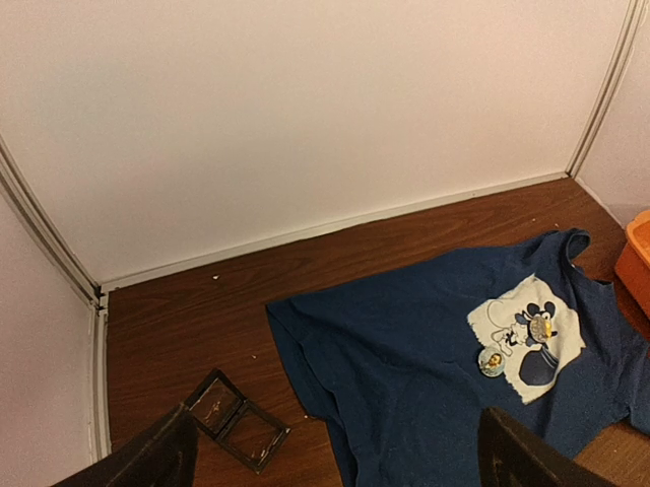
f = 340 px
(1) When you look at this picture and think about how far things are from the camera, which would you say is nearer, the surface at (505, 439) or the surface at (488, 297)?
Solution: The surface at (505, 439)
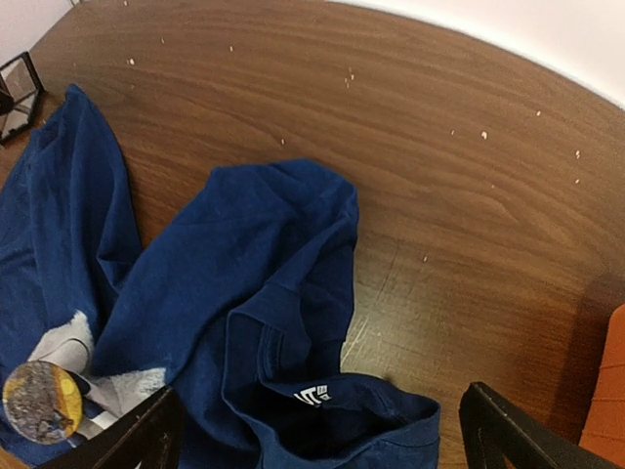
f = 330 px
(2) When you look at this picture and think about how far things are from the camera, which would you say is nearer, the surface at (169, 393) or the surface at (331, 281)?
Solution: The surface at (169, 393)
